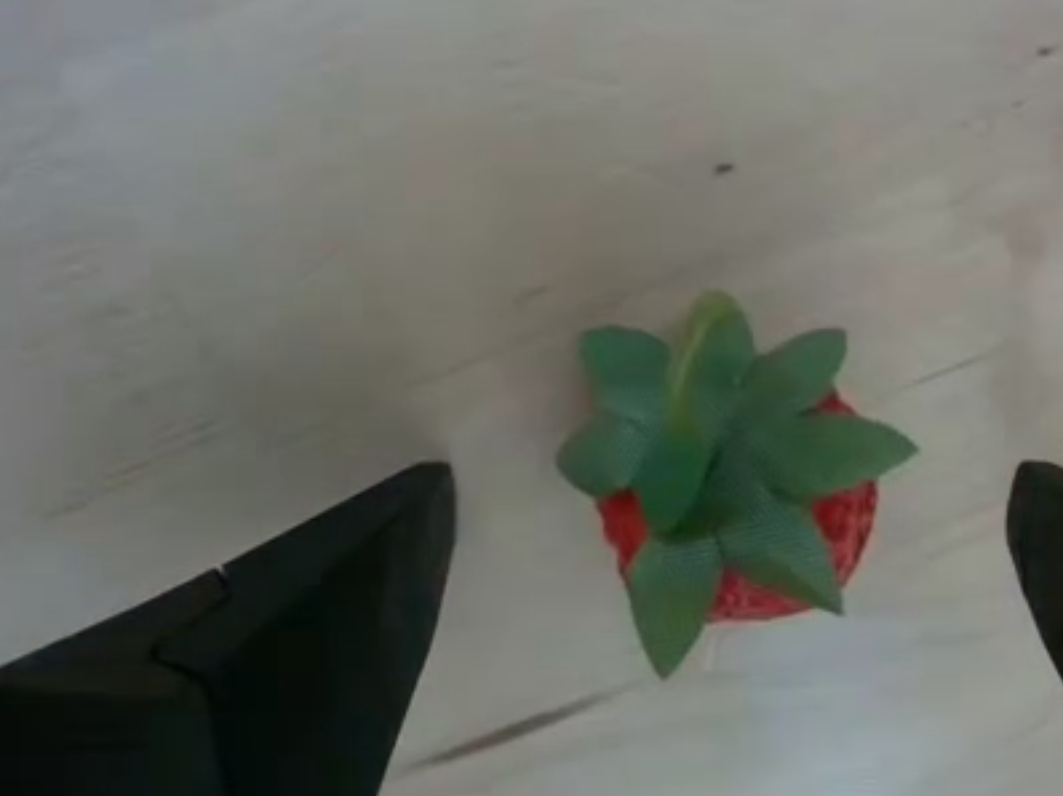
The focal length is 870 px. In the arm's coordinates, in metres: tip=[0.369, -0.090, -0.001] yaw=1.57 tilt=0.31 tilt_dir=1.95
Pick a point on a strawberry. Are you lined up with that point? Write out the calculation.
Strawberry: pixel (735, 479)
Spot straight below the gripper: (707, 497)
Gap right in the picture ≈ -0.002 m
Gap up in the picture ≈ 0.008 m
Picture right, in the arm's axes = (cos(yaw), sin(yaw)) = (cos(1.57), sin(1.57)) = (0.001, 1.000)
Picture up, in the arm's axes = (-sin(yaw), cos(yaw)) = (-1.000, 0.001)
Move = gap right × picture right + gap up × picture up = -0.002 × (0.001, 1.000) + 0.008 × (-1.000, 0.001) = (-0.008, -0.002) m
New position = tip + move = (0.369, -0.090) + (-0.008, -0.002) = (0.361, -0.092) m
Length of the move = √((-0.008)² + (-0.002)²) = 0.008 m
Lined up (within 0.02 m)? 0.008 < 0.02, so yes
